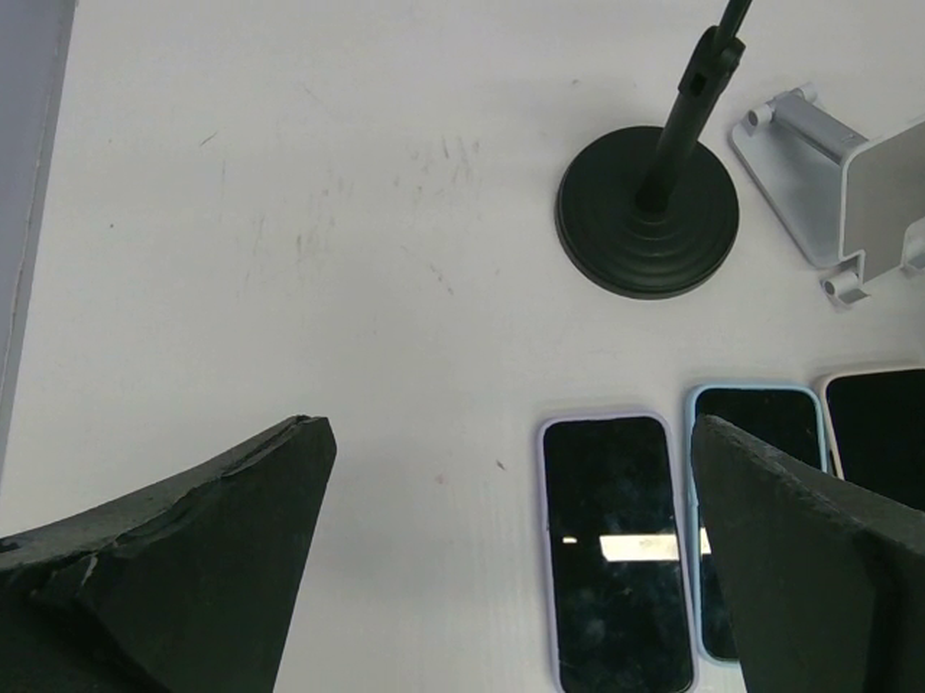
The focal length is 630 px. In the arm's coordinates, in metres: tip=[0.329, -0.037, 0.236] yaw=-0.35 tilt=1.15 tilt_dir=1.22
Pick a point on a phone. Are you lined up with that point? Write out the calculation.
Phone: pixel (619, 614)
Spot straight below the gripper: (513, 487)
Offset right in the picture: about 0.055 m
Offset up in the picture: about -0.067 m
Picture right, in the arm's axes = (cos(yaw), sin(yaw)) = (cos(-0.35), sin(-0.35)) = (0.939, -0.343)
Picture up, in the arm's axes = (-sin(yaw), cos(yaw)) = (0.343, 0.939)
Move = offset right * picture right + offset up * picture up = 0.055 * (0.939, -0.343) + (-0.067) * (0.343, 0.939) = (0.029, -0.082) m
Goal = tip + move = (0.329, -0.037) + (0.029, -0.082) = (0.358, -0.119) m
Length of the move = sqrt(0.029^2 + (-0.082)^2) = 0.087 m
Lined up (within 0.02 m)? 0.087 >= 0.02, so no
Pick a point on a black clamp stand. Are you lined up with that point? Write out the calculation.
Black clamp stand: pixel (648, 205)
Spot straight below the gripper: (513, 487)
Offset right in the picture: about 0.080 m
Offset up in the picture: about 0.163 m
Picture right, in the arm's axes = (cos(yaw), sin(yaw)) = (cos(-0.35), sin(-0.35)) = (0.939, -0.343)
Picture up, in the arm's axes = (-sin(yaw), cos(yaw)) = (0.343, 0.939)
Move = offset right * picture right + offset up * picture up = 0.080 * (0.939, -0.343) + 0.163 * (0.343, 0.939) = (0.131, 0.126) m
Goal = tip + move = (0.329, -0.037) + (0.131, 0.126) = (0.460, 0.089) m
Length of the move = sqrt(0.131^2 + 0.126^2) = 0.182 m
Lined up (within 0.02 m)? 0.182 >= 0.02, so no
